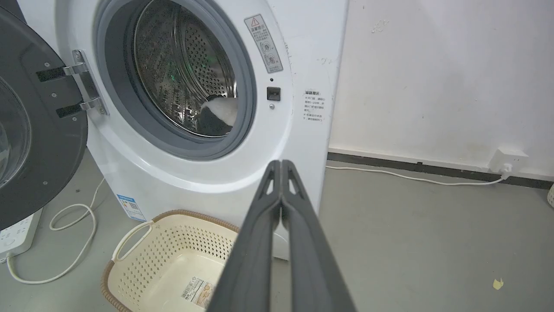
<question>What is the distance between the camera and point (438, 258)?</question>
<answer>about 595 millimeters</answer>
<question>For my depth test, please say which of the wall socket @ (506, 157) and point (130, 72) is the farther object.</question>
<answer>the wall socket @ (506, 157)</answer>
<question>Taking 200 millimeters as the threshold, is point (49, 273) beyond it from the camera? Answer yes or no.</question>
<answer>yes</answer>
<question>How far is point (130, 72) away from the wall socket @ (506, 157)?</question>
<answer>about 1241 millimeters</answer>
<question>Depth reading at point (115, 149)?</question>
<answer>about 515 millimeters</answer>
